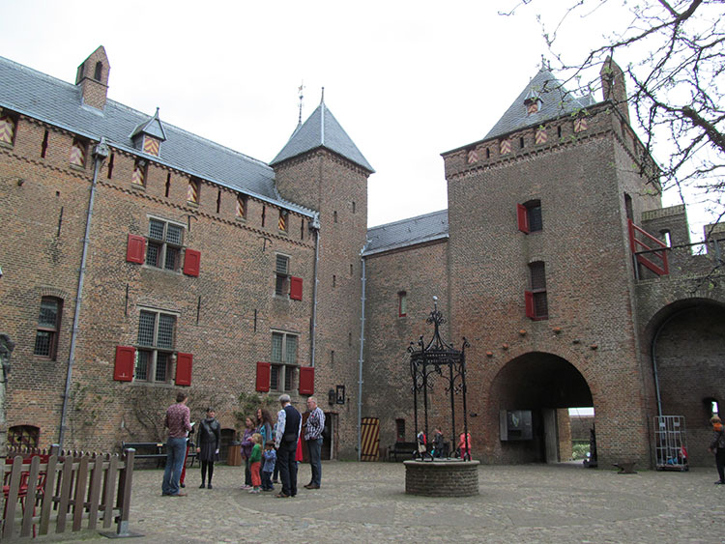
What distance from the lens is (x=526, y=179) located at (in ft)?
71.7

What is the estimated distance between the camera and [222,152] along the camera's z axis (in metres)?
24.3

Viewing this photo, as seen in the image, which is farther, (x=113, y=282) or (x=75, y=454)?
(x=113, y=282)

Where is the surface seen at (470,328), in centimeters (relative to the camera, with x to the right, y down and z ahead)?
(394, 205, 2184)

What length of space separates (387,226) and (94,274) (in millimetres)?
14660

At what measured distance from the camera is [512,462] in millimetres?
21406

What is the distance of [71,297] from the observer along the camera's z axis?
1636 cm

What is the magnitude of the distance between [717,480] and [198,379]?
14.4m

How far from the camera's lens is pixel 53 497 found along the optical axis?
6.48 meters

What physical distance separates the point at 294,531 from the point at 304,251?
17.1 meters

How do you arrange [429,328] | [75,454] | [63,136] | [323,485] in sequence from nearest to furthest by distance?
[75,454] < [323,485] < [63,136] < [429,328]

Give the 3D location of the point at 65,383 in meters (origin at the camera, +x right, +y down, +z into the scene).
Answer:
(-7.87, 2.94, 15.81)

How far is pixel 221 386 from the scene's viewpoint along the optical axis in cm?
1952

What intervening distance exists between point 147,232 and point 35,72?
6.63 meters

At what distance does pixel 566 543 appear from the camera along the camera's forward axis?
248 inches

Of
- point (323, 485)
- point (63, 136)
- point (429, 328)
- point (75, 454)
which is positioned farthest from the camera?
point (429, 328)

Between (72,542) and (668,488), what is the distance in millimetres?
11213

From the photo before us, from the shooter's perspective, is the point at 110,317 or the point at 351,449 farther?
the point at 351,449

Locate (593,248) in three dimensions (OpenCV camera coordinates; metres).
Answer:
(7.59, -0.76, 19.64)

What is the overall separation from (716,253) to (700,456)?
6470 mm

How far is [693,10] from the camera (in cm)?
608

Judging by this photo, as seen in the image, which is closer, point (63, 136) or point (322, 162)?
point (63, 136)

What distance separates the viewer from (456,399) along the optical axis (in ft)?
70.0
